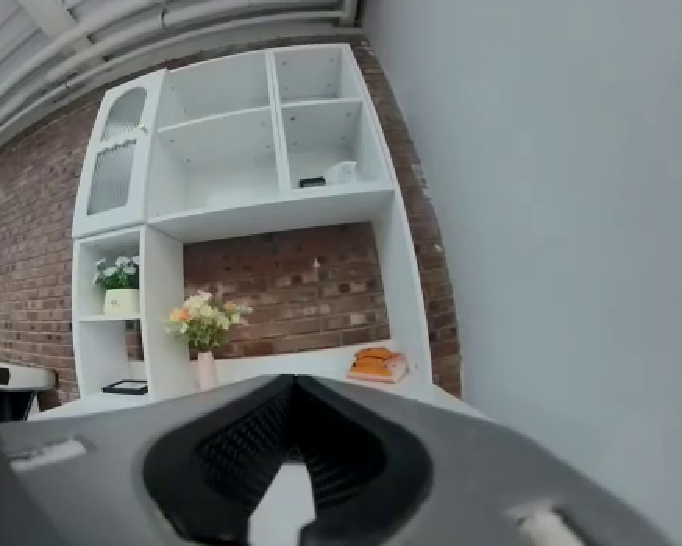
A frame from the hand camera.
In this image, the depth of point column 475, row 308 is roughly 85.3cm.
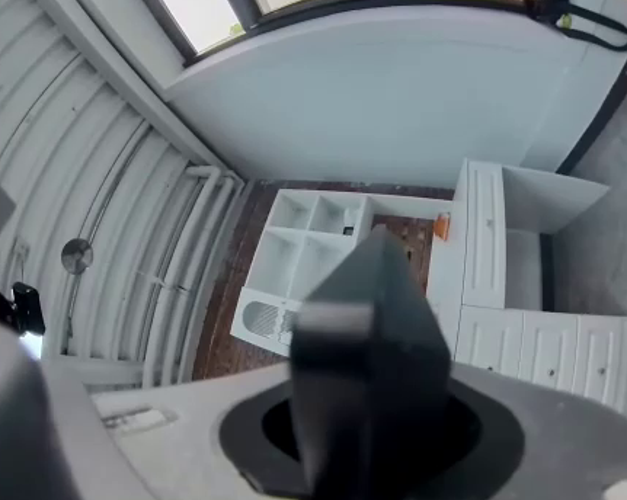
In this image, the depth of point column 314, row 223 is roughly 142.8cm.
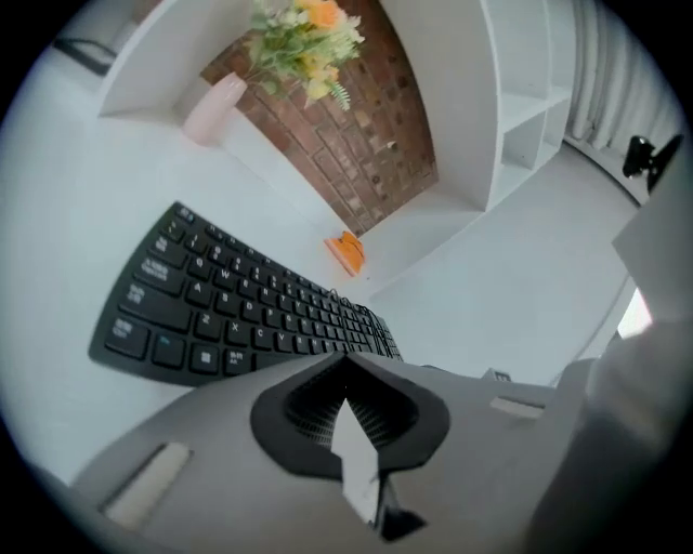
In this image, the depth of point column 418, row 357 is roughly 68.6cm.
